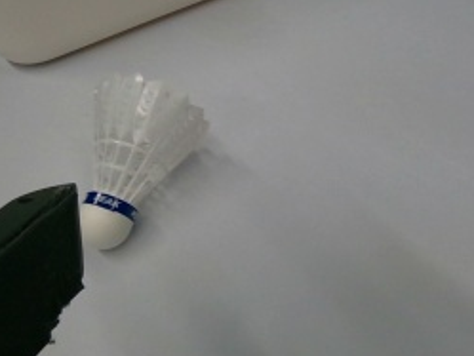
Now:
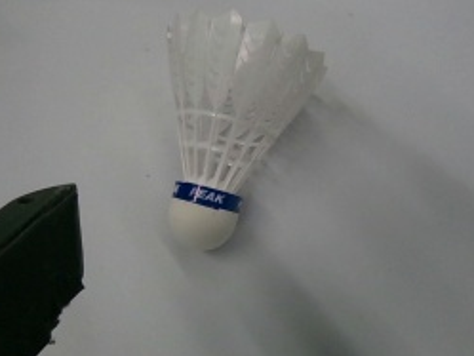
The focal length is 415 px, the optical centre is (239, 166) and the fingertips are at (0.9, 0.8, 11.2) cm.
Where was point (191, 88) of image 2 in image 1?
[105, 124]
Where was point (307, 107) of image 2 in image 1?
[198, 154]
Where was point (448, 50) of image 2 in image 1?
[310, 125]
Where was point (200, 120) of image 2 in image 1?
[109, 146]
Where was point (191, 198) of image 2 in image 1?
[93, 201]
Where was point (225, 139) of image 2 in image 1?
[125, 161]
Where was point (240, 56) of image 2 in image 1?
[140, 102]
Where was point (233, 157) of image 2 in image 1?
[130, 174]
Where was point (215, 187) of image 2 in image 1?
[114, 195]
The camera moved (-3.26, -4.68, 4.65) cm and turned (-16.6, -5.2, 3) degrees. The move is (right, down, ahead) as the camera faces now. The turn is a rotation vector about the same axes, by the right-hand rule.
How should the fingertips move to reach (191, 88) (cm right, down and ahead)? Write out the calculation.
Match in image 1: (105, 124)
Lens distortion: small
With the camera's turn undone = (105, 124) rotated by (16.6, 5.2, -3) degrees = (132, 5)
Disparity in y = 5 − 88 = -83 px
Pixels from centre = 5 − 166 = -161 px
Depth = (focal length × move down − pixels from centre × move ahead) ÷ disparity = (415 × (-4.68) − (-161) × 4.65) ÷ (-83) = (-1942.2 − (-748.65)) ÷ (-83) = -1193.55 ÷ (-83) = 14.4 cm
Right of the camera = (x − centre x) × depth ÷ focal length = (191 − 239) × 14.4 ÷ 415 = -1.7 cm
Down from the camera = (y − centre y) × depth ÷ focal length = (88 − 166) × 14.4 ÷ 415 = -2.7 cm
From the fingertips = (right, down, depth) − fingertips = (-1.7, -2.7, 14.4) − (0.9, 0.8, 11.2) = (-2.6, -3.5, 3.2) cm
Would closing now pinch that exact spot? no
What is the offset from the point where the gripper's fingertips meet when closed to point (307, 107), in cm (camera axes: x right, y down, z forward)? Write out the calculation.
Match in image 1: (198, 154)
Lens distortion: small
With the camera's turn undone = (198, 154) rotated by (16.6, 5.2, -3) degrees = (231, 31)
Disparity in x = 231 − 307 = -76 px
Pixels from centre = 231 − 239 = -8 px
Depth = (focal length × move right − pixels from centre × move ahead) ÷ disparity = (415 × (-3.26) − (-8) × 4.65) ÷ (-76) = (-1352.9 − (-37.2)) ÷ (-76) = -1315.7 ÷ (-76) = 17.3 cm
Right of the camera = (x − centre x) × depth ÷ focal length = (307 − 239) × 17.3 ÷ 415 = 2.8 cm
Down from the camera = (y − centre y) × depth ÷ focal length = (107 − 166) × 17.3 ÷ 415 = -2.5 cm
From the fingertips = (right, down, depth) − fingertips = (2.8, -2.5, 17.3) − (0.9, 0.8, 11.2) = (1.9, -3.3, 6.1) cm
Would closing now pinch that exact spot? no
